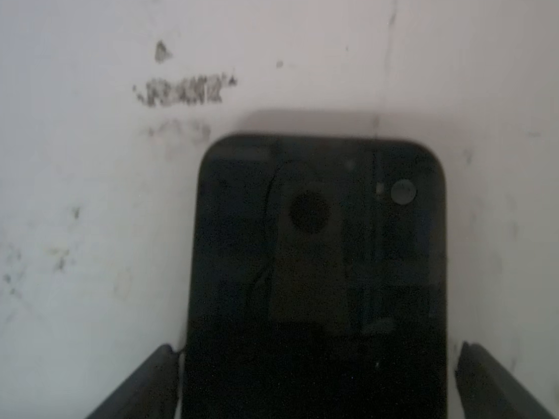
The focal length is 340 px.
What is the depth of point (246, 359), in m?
0.092
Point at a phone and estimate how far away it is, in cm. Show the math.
Position in the image: (316, 378)
Edge pixels: (189, 304), (445, 307)
Apparent span = √((445 − 189)² + (307 − 304)²) = 256 px
Real span ≈ 7.2 cm
Depth = focal length × real span ÷ apparent span = 340 × 7.2 ÷ 256 = 9.6 cm
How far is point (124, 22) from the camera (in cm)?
11.0
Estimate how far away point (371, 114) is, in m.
0.111
